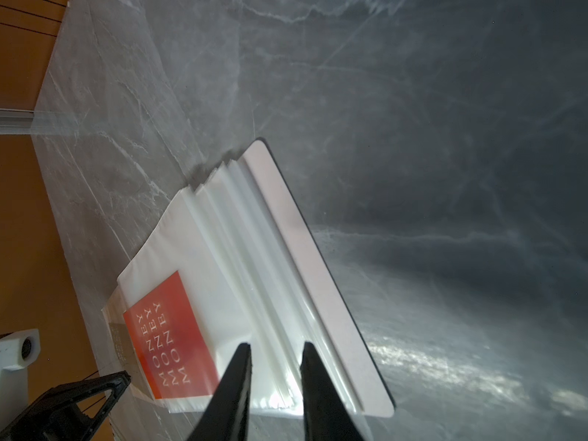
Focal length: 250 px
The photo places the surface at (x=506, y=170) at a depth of 0.082 meters.
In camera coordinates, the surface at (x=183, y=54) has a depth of 0.158 meters.
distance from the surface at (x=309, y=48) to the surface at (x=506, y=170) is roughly 0.086 meters
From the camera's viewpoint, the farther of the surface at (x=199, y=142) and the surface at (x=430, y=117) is the surface at (x=199, y=142).
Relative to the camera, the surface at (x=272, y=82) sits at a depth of 0.123 meters.
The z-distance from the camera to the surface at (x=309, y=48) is 0.109 meters.
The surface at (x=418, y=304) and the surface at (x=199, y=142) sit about 0.156 meters from each other.
